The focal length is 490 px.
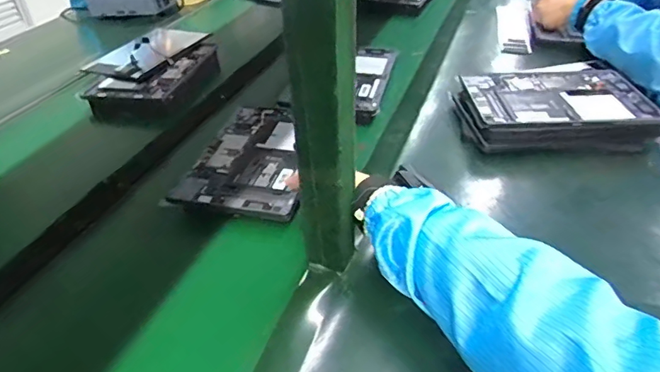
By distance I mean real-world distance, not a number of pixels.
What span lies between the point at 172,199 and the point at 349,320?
287mm

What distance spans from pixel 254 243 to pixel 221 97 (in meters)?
0.314

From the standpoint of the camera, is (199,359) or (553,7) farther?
(553,7)

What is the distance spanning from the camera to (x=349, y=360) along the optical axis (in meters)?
0.451

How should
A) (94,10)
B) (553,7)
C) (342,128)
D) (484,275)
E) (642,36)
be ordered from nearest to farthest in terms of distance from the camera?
(484,275), (342,128), (642,36), (553,7), (94,10)

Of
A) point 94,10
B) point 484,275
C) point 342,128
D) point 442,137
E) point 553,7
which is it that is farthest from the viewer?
point 94,10

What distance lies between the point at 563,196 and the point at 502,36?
1.020m

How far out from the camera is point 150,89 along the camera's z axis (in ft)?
2.836

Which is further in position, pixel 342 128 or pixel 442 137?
pixel 442 137

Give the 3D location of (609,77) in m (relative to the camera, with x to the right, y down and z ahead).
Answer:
(0.445, -0.173, 0.796)

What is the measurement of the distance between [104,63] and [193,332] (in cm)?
59.8

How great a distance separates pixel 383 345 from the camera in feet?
1.542

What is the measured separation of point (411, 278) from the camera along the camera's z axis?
1.403 feet

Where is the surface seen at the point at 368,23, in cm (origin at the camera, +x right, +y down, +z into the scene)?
(9.6, -40.4, 123.7)

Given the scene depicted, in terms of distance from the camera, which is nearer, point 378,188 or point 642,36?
point 378,188

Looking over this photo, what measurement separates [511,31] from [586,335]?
4.497 feet

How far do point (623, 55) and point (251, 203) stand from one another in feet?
2.357

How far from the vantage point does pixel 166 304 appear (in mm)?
651

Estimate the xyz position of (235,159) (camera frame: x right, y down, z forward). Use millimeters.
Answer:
(-132, -36, 685)

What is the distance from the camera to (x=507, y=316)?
13.08 inches

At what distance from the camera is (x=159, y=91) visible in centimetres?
85.2

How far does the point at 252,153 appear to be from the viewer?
69.9 centimetres

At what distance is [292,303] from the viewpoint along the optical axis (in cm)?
50.1
